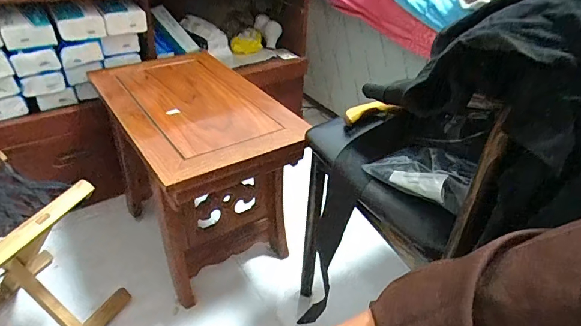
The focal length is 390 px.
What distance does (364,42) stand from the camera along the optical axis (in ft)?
4.096

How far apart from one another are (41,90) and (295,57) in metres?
0.733

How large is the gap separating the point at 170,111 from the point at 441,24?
0.696 metres

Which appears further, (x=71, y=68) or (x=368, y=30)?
(x=368, y=30)

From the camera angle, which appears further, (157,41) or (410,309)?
(157,41)

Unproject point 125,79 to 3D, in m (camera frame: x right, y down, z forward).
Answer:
(-0.365, -0.185, 0.872)

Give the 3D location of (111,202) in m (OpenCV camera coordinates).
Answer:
(-0.481, 0.107, 1.057)

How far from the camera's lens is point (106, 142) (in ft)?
3.185

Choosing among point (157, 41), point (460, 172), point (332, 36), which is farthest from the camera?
point (332, 36)

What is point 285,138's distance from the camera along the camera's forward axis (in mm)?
703

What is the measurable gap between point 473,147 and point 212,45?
93.9cm

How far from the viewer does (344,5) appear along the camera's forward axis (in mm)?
1207

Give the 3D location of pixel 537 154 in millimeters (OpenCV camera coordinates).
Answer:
(193, -6, 307)

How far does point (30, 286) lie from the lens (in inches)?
28.60

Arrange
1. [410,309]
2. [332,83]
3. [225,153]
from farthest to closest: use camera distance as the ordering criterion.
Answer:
1. [332,83]
2. [225,153]
3. [410,309]

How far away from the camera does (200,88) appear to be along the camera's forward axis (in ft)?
2.795

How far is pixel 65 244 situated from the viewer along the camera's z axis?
3.129ft

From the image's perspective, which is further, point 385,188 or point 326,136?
point 326,136

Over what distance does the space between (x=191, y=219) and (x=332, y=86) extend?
36.02 inches

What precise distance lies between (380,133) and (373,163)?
0.051 metres

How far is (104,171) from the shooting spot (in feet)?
3.318

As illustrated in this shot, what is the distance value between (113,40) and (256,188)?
48.7 centimetres

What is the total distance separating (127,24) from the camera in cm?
89.4
